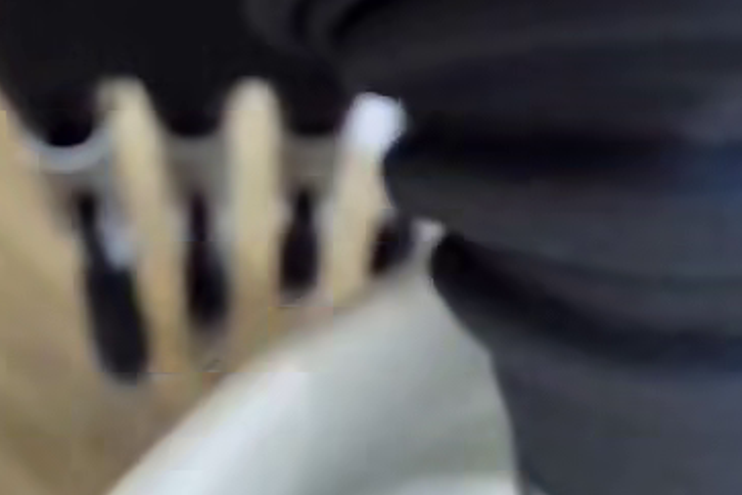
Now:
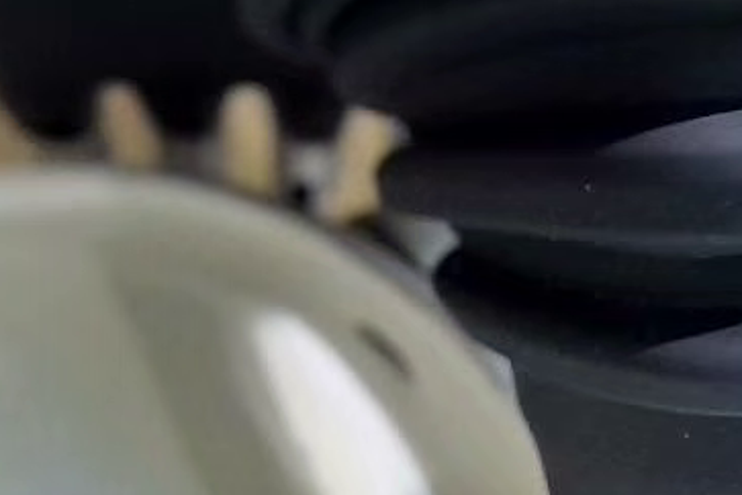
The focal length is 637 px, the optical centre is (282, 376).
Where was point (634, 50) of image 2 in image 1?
on the gripper
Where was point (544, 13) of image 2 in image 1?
on the gripper
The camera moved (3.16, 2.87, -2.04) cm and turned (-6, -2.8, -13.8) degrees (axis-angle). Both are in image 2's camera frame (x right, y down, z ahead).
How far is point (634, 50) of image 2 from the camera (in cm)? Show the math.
Match in image 1: it moves with the camera, so can't triangulate
Depth by eye ≈ 5.3 cm
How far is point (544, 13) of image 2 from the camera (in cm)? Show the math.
Match in image 1: it moves with the camera, so can't triangulate
Depth by eye ≈ 5.4 cm
